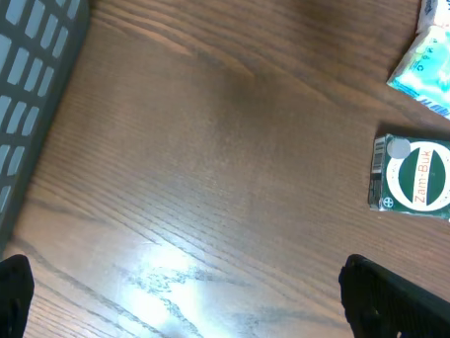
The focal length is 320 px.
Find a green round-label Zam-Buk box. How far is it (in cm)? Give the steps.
Position in the image: (418, 165)
Endpoints: (414, 214), (423, 139)
Span in pixels = sqrt((423 - 414)^2 + (214 - 139)^2) = 76 px
Actual span ≈ 6.1 cm
Depth = focal length * actual span / span in pixels = 320 * 6.1 / 76 = 25.7 cm
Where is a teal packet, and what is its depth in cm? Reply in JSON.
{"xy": [444, 74], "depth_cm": 25.5}
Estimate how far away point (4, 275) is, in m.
0.081
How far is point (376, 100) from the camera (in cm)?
28.6
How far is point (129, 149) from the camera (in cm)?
31.3
